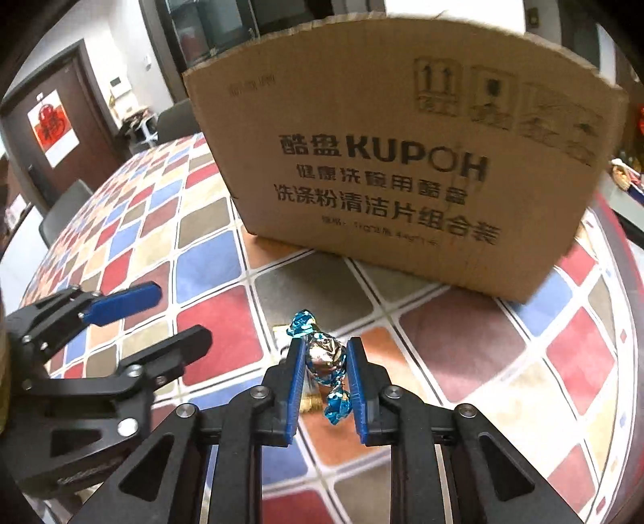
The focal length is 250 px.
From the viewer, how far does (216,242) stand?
0.225m

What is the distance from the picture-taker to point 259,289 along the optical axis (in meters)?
0.181

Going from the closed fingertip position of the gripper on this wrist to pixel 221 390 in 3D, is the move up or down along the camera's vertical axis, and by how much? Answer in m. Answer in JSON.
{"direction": "down", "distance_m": 0.036}

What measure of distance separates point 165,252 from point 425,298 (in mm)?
261

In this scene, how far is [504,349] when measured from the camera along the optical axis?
121mm

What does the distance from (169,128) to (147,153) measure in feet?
0.404

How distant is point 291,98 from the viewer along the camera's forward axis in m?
0.093

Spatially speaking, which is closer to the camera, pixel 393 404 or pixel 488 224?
pixel 393 404

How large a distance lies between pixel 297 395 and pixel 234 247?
0.166 meters

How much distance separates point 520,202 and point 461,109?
1.93 inches

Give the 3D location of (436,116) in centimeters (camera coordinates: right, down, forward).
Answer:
(4.3, -6.2, 7.4)

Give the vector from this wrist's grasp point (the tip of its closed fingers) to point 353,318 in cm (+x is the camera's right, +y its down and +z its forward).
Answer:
(1.6, -1.1, 2.5)

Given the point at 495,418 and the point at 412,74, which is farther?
the point at 495,418

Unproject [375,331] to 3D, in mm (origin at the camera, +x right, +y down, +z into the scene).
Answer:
(30, 32, 147)

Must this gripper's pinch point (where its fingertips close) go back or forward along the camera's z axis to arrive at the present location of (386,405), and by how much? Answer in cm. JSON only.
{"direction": "back", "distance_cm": 5.5}

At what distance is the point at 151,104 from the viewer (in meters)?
1.266

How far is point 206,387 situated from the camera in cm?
14.0

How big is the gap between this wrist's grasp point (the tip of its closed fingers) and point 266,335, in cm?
4.9

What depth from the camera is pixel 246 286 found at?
185 mm

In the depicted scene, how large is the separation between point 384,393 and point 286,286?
116 millimetres

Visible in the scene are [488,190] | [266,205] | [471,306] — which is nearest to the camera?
[488,190]

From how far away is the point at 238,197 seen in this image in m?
0.172

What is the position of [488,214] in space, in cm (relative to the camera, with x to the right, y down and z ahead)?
(7.7, -3.0, 9.6)

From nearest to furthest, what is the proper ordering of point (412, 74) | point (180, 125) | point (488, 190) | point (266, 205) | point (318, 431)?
point (412, 74)
point (488, 190)
point (318, 431)
point (266, 205)
point (180, 125)

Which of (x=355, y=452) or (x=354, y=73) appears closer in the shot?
(x=354, y=73)

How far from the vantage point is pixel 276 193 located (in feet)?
0.498

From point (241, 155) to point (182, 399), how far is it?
16.7 centimetres
